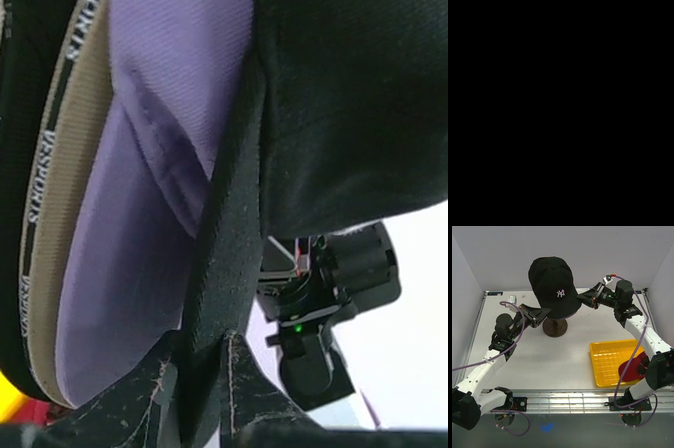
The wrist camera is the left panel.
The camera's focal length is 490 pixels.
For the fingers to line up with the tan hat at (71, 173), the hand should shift 29 millimeters left.
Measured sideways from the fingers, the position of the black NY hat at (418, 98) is 47 millimeters right.
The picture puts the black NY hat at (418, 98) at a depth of 102 millimeters.
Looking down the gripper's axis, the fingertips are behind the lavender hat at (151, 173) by 11 millimeters.
